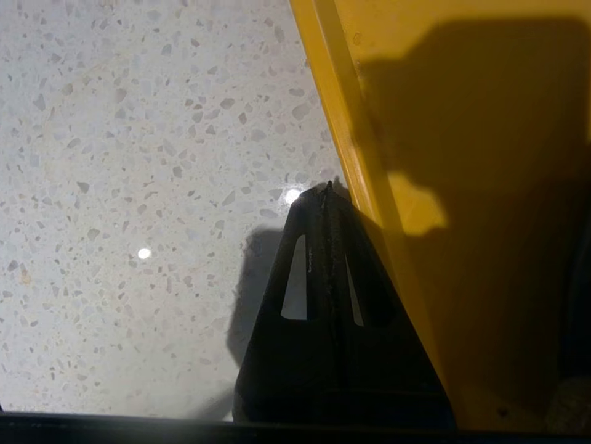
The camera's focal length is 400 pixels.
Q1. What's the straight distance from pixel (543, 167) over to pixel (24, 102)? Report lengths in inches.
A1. 7.0 in

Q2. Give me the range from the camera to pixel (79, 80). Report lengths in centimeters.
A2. 13.9 cm

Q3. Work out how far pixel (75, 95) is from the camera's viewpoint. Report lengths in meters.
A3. 0.140 m

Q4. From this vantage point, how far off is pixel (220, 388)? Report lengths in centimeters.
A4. 14.9 cm

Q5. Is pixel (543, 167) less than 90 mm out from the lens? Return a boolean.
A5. False

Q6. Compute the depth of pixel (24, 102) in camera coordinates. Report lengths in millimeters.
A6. 144 mm

